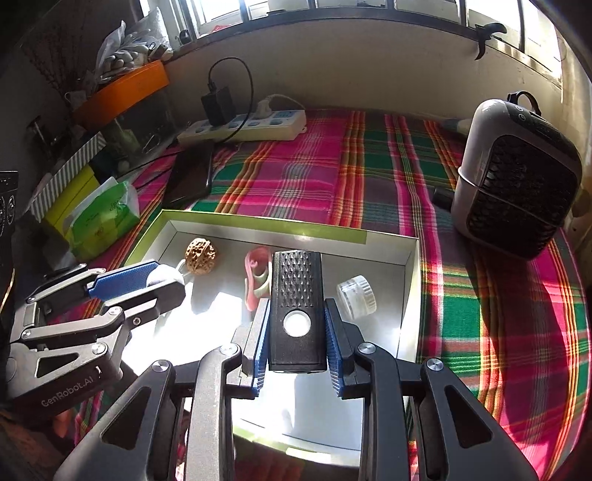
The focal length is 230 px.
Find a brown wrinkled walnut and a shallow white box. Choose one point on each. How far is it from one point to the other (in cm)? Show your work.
Brown wrinkled walnut: pixel (199, 256), depth: about 17.9 cm
Shallow white box: pixel (407, 296), depth: about 14.4 cm
Gap across the image: about 16.1 cm
Depth gap = 17.9 - 14.4 = 3.5 cm
Total distance = sqrt(gap across the image^2 + depth gap^2) = sqrt(16.1^2 + 3.5^2) = 16.5 cm
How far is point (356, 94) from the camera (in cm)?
35.4
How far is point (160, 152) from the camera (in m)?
0.418
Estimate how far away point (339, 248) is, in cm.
17.5
